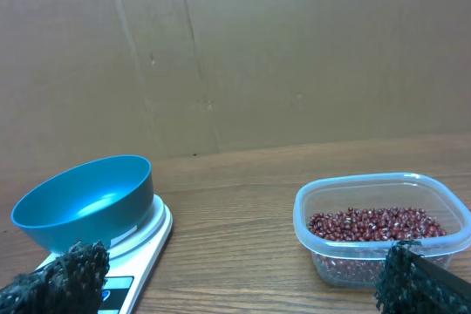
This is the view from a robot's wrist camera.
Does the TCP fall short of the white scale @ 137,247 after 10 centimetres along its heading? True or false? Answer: true
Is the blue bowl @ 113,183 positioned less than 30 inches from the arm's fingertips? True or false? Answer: true
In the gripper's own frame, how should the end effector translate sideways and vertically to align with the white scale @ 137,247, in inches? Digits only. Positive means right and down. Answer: [-6, 7]
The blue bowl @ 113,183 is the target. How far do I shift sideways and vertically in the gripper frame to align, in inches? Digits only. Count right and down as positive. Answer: [-8, 6]
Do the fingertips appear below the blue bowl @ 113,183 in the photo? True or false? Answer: true
